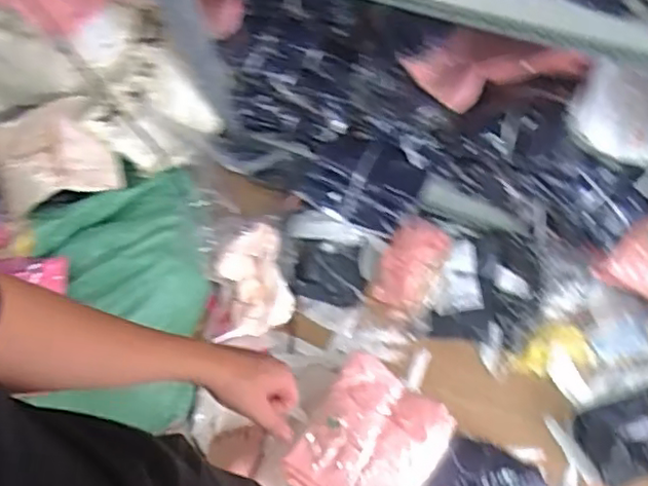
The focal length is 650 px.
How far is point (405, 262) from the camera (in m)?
1.386
